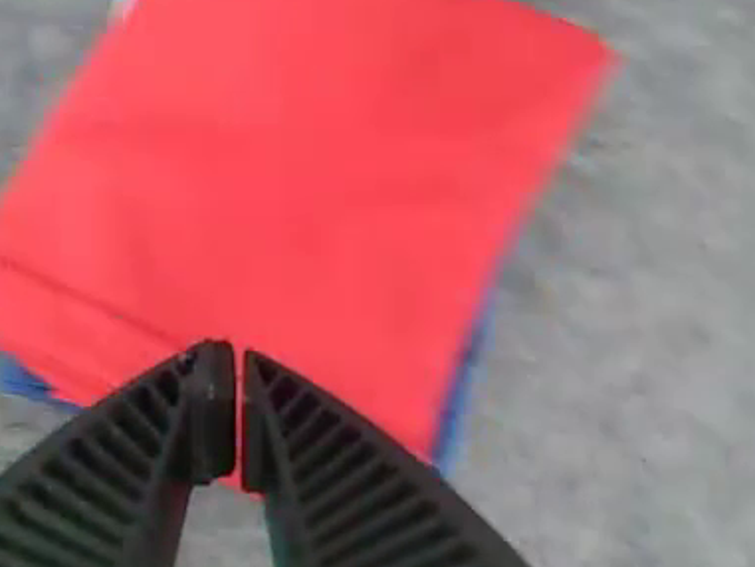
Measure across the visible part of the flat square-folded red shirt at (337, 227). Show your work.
Real span ≈ 13.1 cm
Edge pixels: (65, 96), (484, 299)
Span in the image = √((484 − 65)² + (299 − 96)²) = 466 px
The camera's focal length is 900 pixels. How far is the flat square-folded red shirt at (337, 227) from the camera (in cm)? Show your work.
Distance from the camera = focal length × real span / span in the image = 900 × 13.1 / 466 = 25.3 cm
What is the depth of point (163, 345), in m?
0.239
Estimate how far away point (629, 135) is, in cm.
33.3
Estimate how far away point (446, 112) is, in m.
0.263
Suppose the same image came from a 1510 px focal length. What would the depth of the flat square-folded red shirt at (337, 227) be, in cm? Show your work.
Distance from the camera = focal length × real span / span in the image = 1510 × 13.1 / 466 = 42.4 cm
